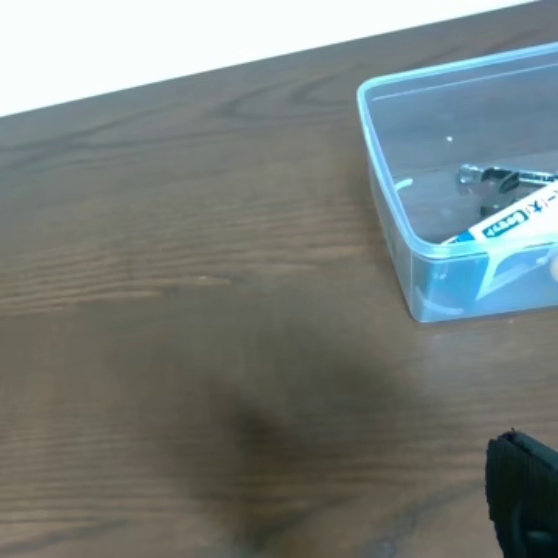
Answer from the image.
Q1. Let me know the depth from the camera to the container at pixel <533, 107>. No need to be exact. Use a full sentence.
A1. The container at pixel <533, 107> lies at roughly 42 centimetres from the camera.

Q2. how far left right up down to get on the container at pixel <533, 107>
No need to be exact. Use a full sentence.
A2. Centering the claw on the container at pixel <533, 107> means moving it 25 centimetres to the right and 2 centimetres up.

